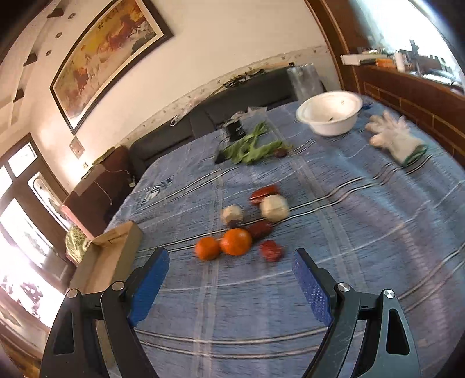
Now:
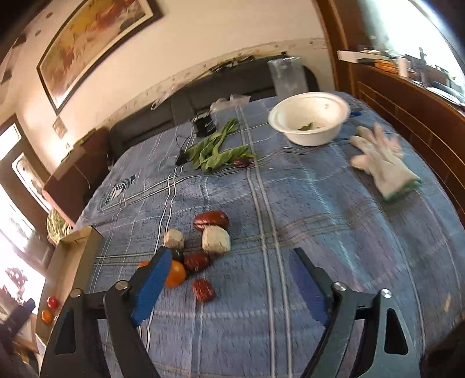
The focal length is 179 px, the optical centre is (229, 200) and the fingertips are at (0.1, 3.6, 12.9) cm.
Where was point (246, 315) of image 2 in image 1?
[317, 264]
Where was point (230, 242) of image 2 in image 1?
[289, 207]
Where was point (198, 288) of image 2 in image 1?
[267, 250]
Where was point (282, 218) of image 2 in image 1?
[328, 185]
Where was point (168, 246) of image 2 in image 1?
[229, 220]
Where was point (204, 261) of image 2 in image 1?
[267, 227]
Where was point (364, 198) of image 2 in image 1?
[386, 164]
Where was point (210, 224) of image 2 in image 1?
[269, 194]
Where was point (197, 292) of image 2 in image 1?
[266, 254]
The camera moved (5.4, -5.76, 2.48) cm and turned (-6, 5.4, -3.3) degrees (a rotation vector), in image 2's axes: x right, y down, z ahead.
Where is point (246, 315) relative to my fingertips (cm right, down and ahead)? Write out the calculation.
Match in image 1: (317, 264)
Lens distortion: too large to triangulate
Estimated depth ~ 14.4 cm
Right of the camera ~ 1.6 cm
Down from the camera ~ 10.9 cm
Offset = (right, down, depth) - fingertips = (1.6, 10.9, 14.4) - (0.1, 3.6, 12.9) = (1.5, 7.3, 1.5) cm
Would the fingertips close on that exact spot? no
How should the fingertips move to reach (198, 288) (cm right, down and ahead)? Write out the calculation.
Match in image 1: (267, 250)
Lens distortion: too large to triangulate
Estimated depth ~ 16.6 cm
Right of the camera ~ -3.1 cm
Down from the camera ~ 9.0 cm
Offset = (right, down, depth) - fingertips = (-3.1, 9.0, 16.6) - (0.1, 3.6, 12.9) = (-3.2, 5.4, 3.7) cm
Would the fingertips close on that exact spot? no
